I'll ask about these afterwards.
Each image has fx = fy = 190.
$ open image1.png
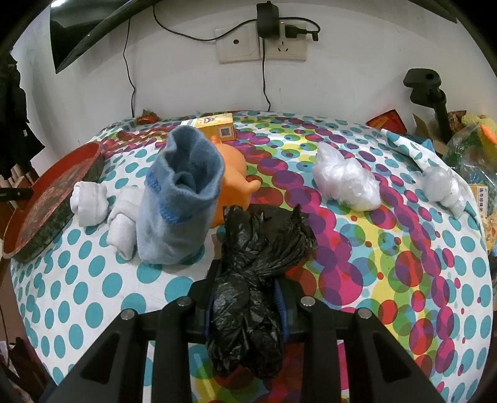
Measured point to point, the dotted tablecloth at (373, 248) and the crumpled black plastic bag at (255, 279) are 4.2 inches apart.
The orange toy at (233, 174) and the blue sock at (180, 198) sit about 2.8 inches from each other.
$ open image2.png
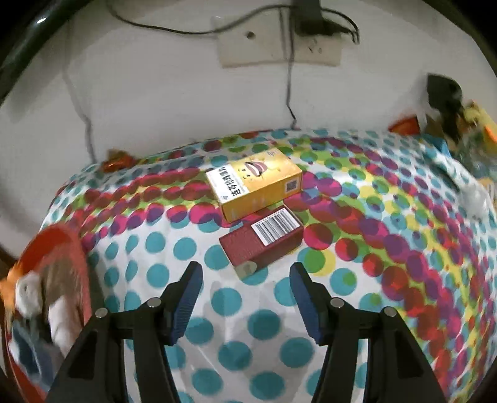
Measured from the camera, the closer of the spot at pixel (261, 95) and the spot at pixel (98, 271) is the spot at pixel (98, 271).
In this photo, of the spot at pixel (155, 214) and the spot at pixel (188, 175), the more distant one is the spot at pixel (188, 175).
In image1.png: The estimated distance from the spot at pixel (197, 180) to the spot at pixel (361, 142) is 10.8 inches.
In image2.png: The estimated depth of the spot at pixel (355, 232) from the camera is 6.4 inches.
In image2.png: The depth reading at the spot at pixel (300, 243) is 6.2 inches.
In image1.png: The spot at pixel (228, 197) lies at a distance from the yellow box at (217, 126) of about 6.4 inches.
